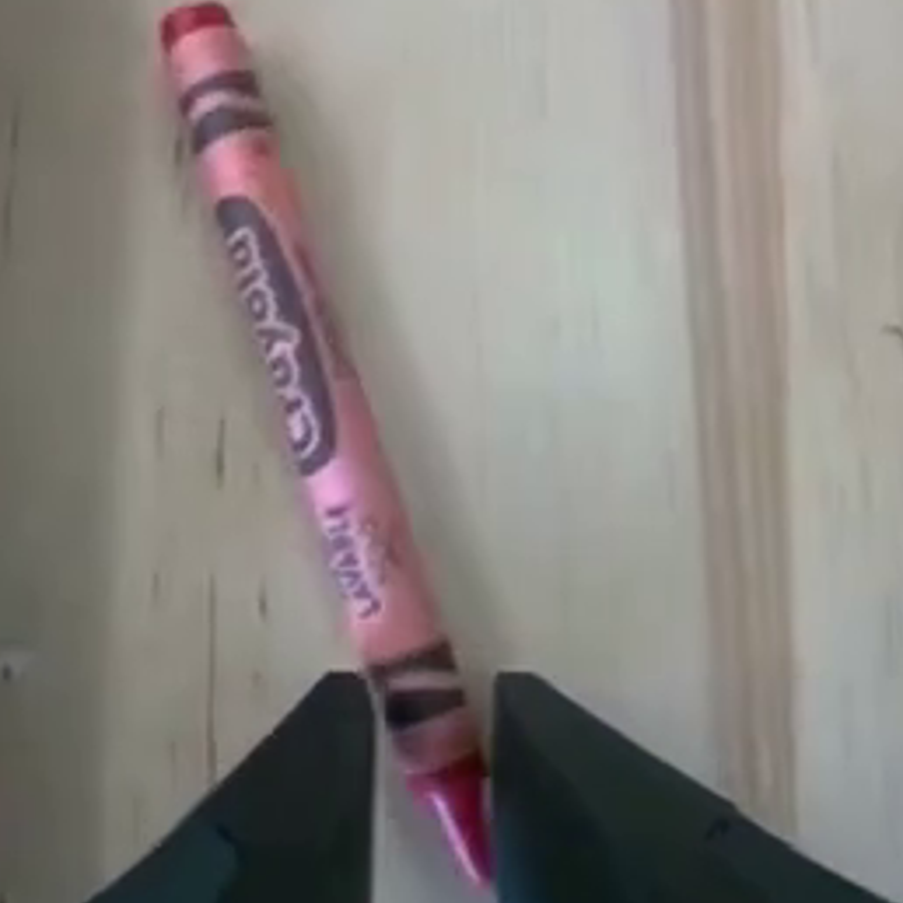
| the pink crayon estimated length (centimetres) | 9.0 |
| the pink crayon distance from lens (centimetres) | 10.6 |
